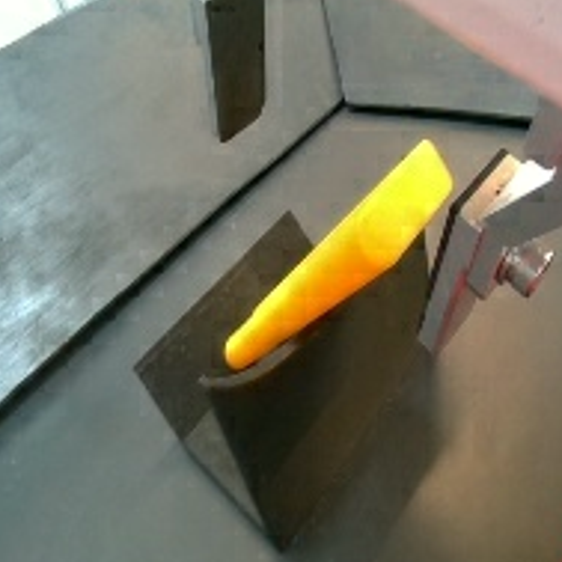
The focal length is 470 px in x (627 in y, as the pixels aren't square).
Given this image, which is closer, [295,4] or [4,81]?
[4,81]

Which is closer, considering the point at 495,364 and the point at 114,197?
the point at 495,364

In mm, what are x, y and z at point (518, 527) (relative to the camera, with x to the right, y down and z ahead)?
(88, 69, 166)

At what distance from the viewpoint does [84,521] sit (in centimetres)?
24.2

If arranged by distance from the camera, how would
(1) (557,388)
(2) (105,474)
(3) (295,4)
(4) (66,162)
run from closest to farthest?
1. (1) (557,388)
2. (2) (105,474)
3. (4) (66,162)
4. (3) (295,4)

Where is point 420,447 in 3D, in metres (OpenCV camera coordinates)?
(0.062, 0.055, 0.202)

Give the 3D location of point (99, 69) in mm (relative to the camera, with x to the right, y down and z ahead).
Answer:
(-159, -139, 417)

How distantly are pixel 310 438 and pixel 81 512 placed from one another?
0.138 metres

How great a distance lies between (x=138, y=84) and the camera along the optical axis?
1.387ft

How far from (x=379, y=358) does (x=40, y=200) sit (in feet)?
0.957

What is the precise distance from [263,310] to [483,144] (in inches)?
9.24

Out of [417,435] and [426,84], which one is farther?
[426,84]

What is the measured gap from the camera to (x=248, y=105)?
17.6 centimetres

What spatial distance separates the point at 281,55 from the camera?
0.477 metres

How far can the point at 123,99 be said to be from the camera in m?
0.415

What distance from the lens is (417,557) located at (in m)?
0.172

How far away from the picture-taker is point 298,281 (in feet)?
0.541

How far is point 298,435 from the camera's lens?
185 mm

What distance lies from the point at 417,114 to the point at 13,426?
370 millimetres

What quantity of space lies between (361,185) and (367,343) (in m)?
0.182

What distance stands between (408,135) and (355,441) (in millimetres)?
246

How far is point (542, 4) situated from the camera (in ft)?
0.202

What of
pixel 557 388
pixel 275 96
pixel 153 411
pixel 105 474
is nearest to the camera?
pixel 557 388
